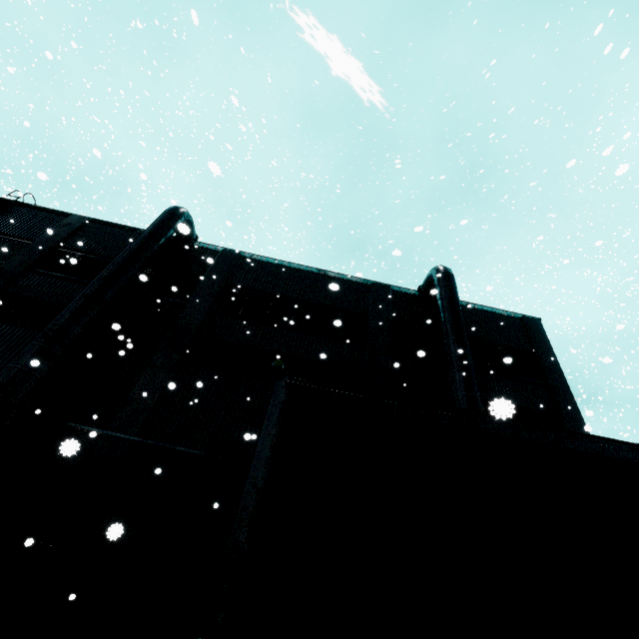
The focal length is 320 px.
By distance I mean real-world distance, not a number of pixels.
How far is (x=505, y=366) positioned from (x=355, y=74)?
55.0 ft

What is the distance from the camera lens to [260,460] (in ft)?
10.1

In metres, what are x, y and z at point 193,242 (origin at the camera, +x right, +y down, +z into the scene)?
(-6.55, -4.01, 16.56)

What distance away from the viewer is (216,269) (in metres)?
15.4

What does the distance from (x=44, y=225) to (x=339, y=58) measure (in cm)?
2138

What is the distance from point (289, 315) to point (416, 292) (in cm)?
687

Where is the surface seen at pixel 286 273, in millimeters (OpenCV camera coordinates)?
(-1711, -2375, 16344)

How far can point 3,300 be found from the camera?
41.5 ft

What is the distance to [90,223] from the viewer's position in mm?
16609

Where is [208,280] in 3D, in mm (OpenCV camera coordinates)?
(-5178, -1834, 14859)

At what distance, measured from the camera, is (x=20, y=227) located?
1561cm

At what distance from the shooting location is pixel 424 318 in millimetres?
15695

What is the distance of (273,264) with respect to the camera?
16672mm

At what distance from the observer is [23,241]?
15.0m

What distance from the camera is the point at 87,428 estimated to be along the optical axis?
383 inches
